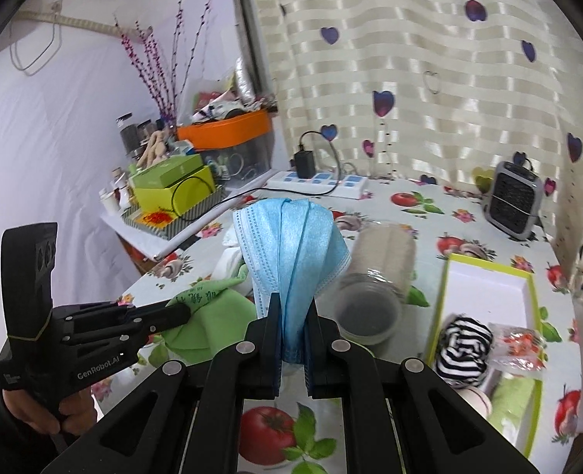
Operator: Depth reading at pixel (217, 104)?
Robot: 56.9 centimetres.
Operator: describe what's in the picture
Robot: A black gripper holds up a cloth over a table with a fruit-patterned cover, with a box of bundled fabrics on the right and a cluttered white side stand on the left.
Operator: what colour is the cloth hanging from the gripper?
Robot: light blue and white
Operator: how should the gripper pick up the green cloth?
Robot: Pinch a raised fold gently and lift slowly so it doesn't drag other things along.
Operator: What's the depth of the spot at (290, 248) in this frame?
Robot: 11.0 centimetres.
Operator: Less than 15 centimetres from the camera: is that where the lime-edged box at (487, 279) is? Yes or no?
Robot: No.
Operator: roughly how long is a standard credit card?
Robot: About 8.6 cm along its long side.
